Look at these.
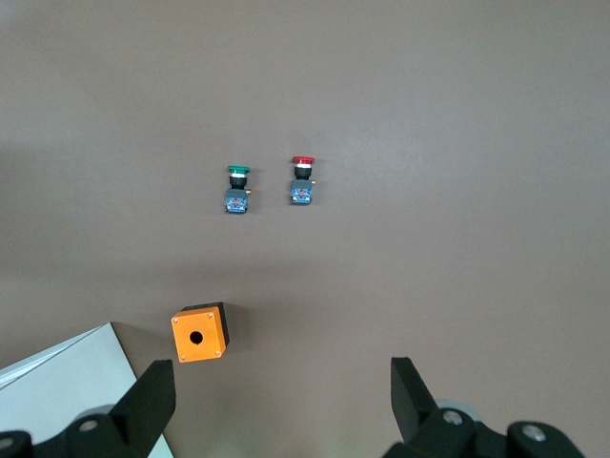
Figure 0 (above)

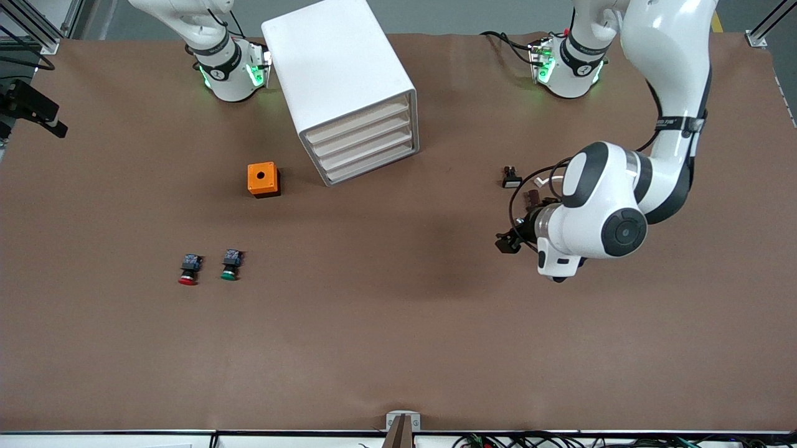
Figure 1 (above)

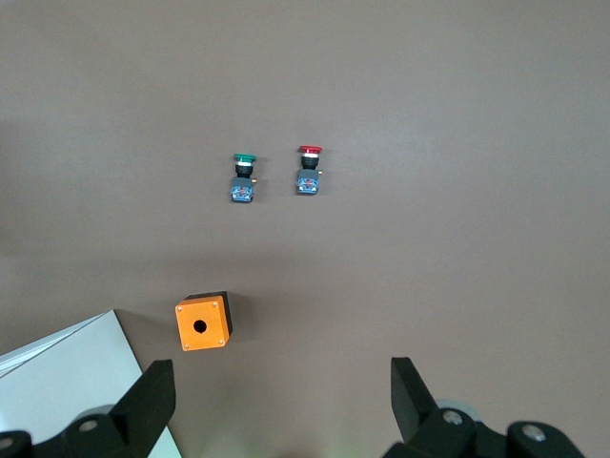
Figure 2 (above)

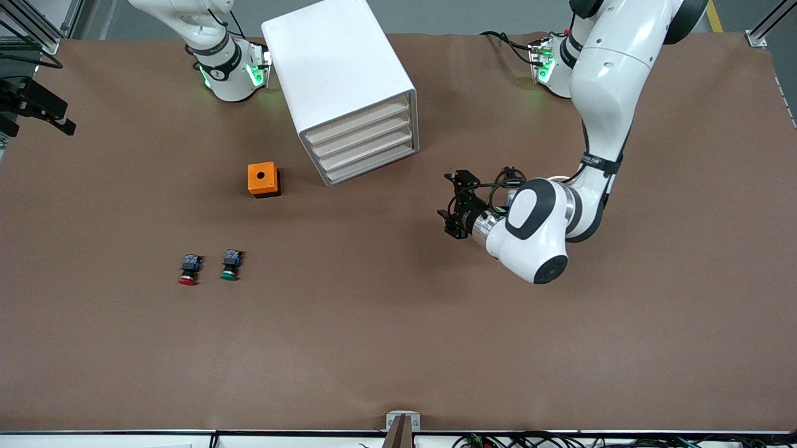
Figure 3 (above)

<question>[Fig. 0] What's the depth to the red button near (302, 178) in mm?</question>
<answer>623 mm.</answer>
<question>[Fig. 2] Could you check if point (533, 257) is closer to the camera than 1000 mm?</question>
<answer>Yep.</answer>
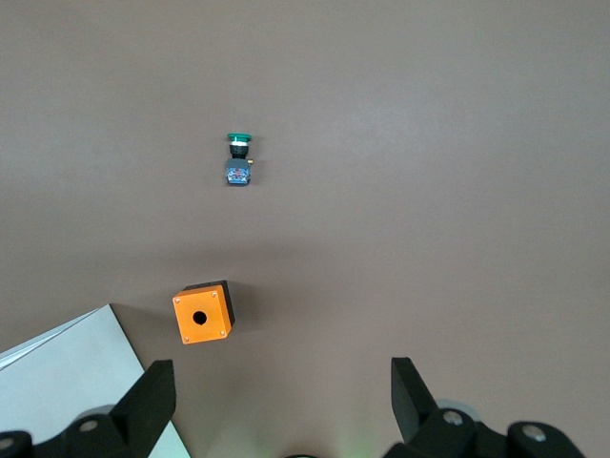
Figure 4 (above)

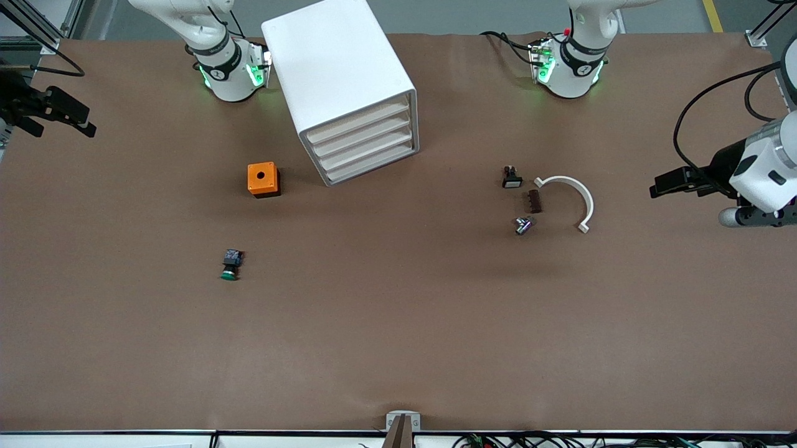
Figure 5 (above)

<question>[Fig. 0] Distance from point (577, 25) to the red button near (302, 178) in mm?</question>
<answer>520 mm.</answer>
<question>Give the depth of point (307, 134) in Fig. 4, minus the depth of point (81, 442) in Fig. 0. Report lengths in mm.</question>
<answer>492 mm.</answer>
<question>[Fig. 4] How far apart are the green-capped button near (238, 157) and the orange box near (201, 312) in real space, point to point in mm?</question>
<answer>250 mm.</answer>
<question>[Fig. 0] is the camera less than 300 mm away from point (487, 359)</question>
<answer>Nope.</answer>
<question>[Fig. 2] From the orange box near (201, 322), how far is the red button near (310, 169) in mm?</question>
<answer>312 mm.</answer>
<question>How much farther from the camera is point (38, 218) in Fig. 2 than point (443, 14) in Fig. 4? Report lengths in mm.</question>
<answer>95 mm.</answer>
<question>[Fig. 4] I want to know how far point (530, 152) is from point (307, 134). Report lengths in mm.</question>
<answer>358 mm.</answer>
